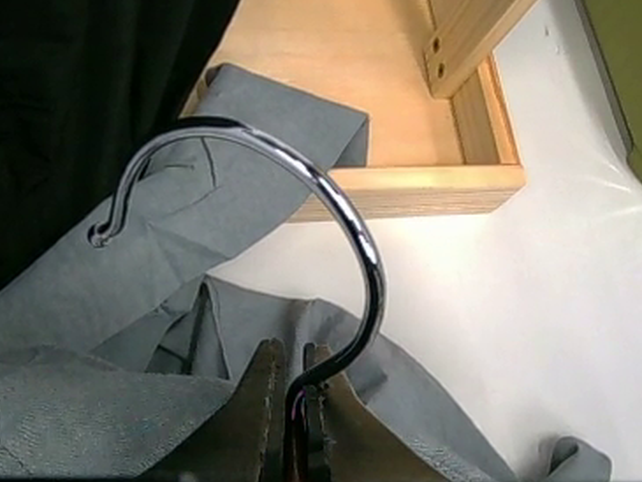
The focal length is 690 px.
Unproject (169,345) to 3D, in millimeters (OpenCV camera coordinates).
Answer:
(-85, 59, 383)

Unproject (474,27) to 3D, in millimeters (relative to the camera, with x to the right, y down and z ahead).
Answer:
(107, -149, 490)

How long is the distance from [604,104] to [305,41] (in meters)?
0.269

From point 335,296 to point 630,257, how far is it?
25.2cm

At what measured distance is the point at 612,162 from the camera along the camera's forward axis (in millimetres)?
584

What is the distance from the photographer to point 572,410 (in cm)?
48.7

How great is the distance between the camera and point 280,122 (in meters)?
0.431

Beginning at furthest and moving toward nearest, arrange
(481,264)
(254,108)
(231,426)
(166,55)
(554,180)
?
(554,180) → (481,264) → (254,108) → (166,55) → (231,426)

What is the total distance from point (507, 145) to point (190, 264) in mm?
250

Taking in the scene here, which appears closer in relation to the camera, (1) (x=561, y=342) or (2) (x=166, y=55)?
(2) (x=166, y=55)

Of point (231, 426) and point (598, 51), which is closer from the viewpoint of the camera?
point (231, 426)

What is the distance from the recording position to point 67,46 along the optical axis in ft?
0.989

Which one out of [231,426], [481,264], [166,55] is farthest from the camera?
[481,264]

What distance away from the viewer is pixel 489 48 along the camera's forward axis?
0.495 metres

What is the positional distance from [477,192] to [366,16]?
184 millimetres

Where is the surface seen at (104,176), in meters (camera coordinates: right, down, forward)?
(-0.112, -0.033, 0.356)

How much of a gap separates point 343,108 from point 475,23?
12.6 cm

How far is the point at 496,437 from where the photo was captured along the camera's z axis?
46.5 centimetres

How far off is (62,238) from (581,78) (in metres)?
0.466

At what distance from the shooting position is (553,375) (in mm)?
494

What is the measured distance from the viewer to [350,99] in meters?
0.536

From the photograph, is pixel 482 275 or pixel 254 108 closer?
pixel 254 108

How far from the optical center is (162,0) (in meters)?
0.339
